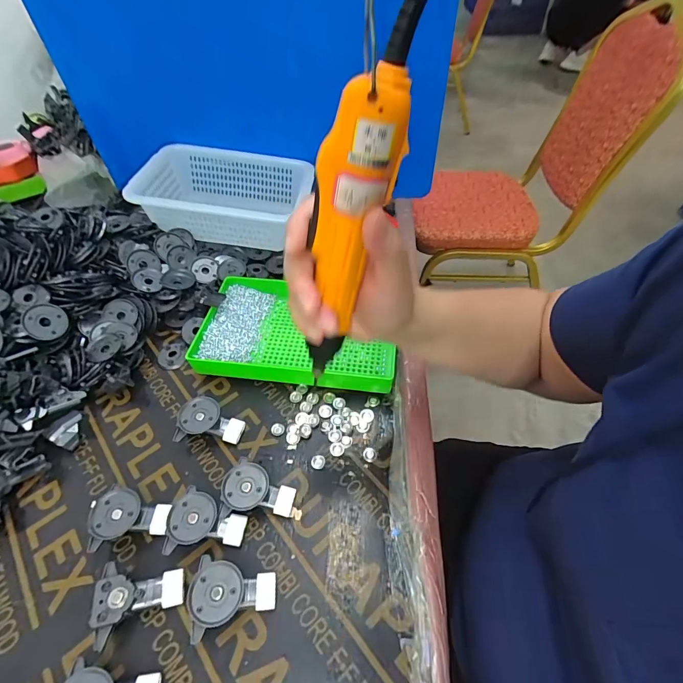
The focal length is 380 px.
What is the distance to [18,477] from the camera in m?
0.391

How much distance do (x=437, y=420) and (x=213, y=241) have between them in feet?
2.837

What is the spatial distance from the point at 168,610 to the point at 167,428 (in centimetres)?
17.7

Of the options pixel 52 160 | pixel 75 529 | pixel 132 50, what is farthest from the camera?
pixel 52 160

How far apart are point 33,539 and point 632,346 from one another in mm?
526

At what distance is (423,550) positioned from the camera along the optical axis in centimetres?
33.6

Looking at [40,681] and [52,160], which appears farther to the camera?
[52,160]

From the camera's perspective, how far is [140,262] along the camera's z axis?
1.750 feet

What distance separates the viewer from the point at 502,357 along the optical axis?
36.3 centimetres

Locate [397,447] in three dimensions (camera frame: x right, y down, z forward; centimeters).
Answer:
(6.1, 11.5, 40.8)

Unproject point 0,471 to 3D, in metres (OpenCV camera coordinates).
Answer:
(-0.352, 0.134, 0.389)

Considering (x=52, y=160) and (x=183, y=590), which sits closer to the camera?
(x=183, y=590)

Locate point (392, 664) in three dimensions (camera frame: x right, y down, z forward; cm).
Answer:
(4.0, 25.0, 29.2)

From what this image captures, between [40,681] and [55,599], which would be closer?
[40,681]

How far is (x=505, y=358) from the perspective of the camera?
36.6 cm

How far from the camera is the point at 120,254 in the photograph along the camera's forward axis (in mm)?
537

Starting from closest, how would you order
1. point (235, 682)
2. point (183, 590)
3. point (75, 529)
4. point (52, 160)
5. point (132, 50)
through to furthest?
point (235, 682), point (183, 590), point (75, 529), point (132, 50), point (52, 160)

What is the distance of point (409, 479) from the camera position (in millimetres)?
378

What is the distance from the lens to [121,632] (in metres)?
0.317

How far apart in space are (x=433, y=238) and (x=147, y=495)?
3.120 feet

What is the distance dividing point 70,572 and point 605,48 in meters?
1.470

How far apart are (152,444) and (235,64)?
491 millimetres

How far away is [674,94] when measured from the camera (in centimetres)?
79.5
